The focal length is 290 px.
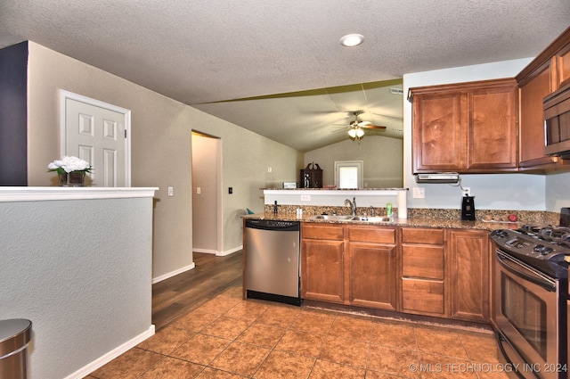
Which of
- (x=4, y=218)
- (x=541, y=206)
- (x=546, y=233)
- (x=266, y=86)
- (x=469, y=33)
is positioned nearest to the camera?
(x=4, y=218)

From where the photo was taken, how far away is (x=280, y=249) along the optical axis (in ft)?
9.69

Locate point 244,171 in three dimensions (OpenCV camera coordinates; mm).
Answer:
(-803, -353, 5777)

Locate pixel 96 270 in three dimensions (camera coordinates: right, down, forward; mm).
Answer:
(-1279, 550, 1979)

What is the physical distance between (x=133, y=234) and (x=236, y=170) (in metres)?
3.32

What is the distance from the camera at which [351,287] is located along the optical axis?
274 cm

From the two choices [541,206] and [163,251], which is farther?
[163,251]

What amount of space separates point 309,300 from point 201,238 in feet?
9.42

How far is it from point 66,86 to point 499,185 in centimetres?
416

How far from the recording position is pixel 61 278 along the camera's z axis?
1.76 meters

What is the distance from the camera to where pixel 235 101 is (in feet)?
14.7

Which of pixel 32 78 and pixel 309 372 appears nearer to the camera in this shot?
pixel 309 372

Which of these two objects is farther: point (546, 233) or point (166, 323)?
point (166, 323)

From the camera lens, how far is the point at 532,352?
59.6 inches

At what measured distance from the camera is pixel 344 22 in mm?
2084

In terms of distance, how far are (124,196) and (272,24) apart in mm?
1666

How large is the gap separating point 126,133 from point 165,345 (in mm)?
2234

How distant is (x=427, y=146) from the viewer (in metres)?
2.77

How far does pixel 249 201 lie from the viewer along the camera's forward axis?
6.00 m

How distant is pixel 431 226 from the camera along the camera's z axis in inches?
98.4

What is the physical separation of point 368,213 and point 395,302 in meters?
0.95

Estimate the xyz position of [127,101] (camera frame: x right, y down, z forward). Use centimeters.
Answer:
(-176, -99, 327)

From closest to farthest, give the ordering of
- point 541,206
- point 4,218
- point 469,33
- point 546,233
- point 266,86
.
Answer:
1. point 4,218
2. point 546,233
3. point 469,33
4. point 541,206
5. point 266,86
